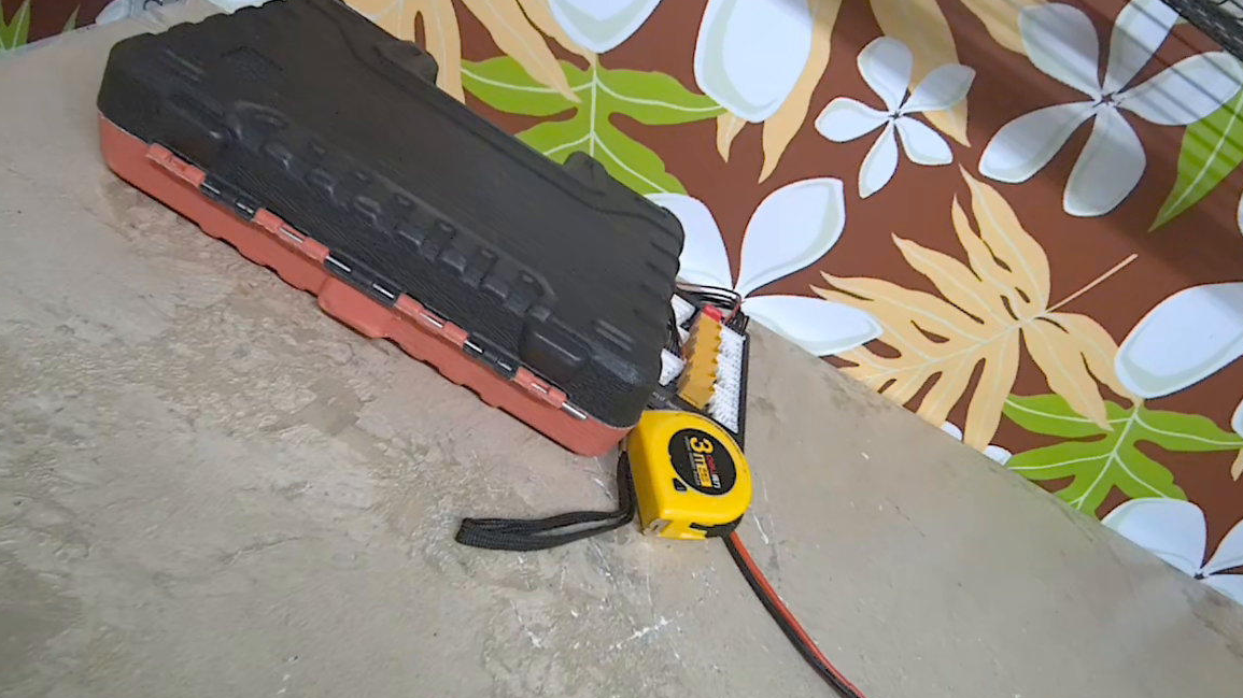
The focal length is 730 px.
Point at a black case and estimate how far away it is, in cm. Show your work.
Pixel: (304, 104)
Opposite edges: (166, 30), (667, 341)
Size in pixels = sqrt((667 - 166)^2 + (341 - 30)^2) = 590 px
True size ≈ 25.8 cm
Depth = focal length * true size / size in pixels = 730 * 25.8 / 590 = 31.9 cm
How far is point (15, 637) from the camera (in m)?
0.19
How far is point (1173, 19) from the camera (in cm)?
44.8
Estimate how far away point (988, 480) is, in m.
0.56
